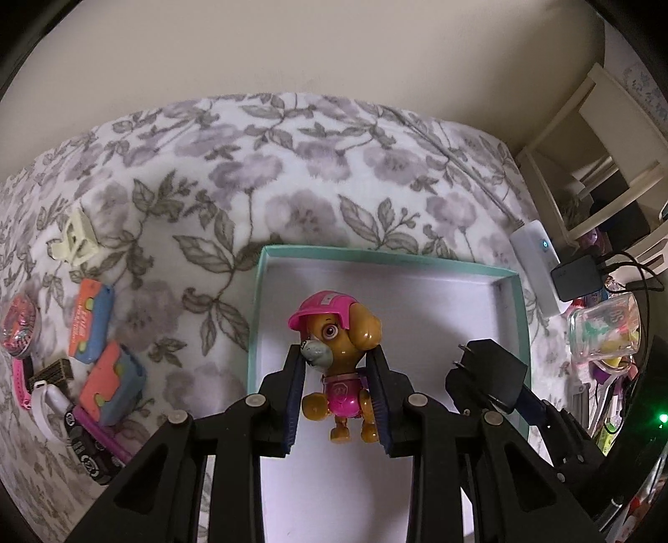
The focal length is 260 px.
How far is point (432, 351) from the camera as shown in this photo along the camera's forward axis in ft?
0.628

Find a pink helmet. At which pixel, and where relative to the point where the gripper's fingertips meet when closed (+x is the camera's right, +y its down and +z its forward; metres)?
[334, 302], offset (0.001, -0.028, -0.020)

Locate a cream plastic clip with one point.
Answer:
(72,241)

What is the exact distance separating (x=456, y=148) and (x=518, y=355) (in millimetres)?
274

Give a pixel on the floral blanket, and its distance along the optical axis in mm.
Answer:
[250,166], 218 mm

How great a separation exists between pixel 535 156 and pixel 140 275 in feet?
2.077

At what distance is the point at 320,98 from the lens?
26.8 cm

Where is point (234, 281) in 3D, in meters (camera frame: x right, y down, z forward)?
(-0.075, -0.004, 0.185)

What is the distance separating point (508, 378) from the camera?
0.460ft

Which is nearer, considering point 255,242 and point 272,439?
point 272,439

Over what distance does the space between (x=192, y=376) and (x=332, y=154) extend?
239mm

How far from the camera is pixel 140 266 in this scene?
0.569ft

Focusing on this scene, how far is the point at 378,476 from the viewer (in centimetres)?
15.4

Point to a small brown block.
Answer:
(54, 371)

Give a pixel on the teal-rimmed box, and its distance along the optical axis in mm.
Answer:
(520,315), 193 mm

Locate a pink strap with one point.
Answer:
[21,384]

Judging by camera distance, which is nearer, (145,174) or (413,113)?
(145,174)

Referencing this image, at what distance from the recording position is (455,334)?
20.0 cm

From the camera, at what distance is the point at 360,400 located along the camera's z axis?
0.106 meters

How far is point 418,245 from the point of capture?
0.223 m

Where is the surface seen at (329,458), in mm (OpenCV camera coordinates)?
(-3, 123, 155)

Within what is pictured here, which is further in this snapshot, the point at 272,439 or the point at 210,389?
the point at 210,389

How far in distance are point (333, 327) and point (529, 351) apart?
194 millimetres
